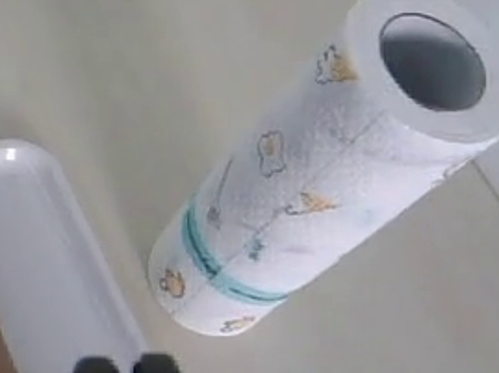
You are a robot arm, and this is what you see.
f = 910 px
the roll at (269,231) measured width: 7.8 centimetres.
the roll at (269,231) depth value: 45.0 centimetres.
